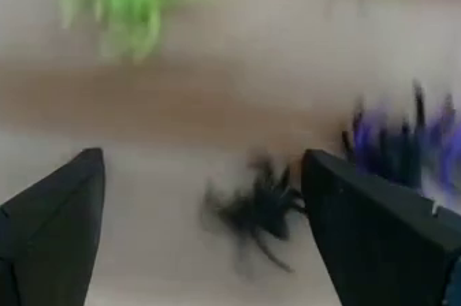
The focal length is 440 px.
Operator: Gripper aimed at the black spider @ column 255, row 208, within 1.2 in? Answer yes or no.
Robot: Yes
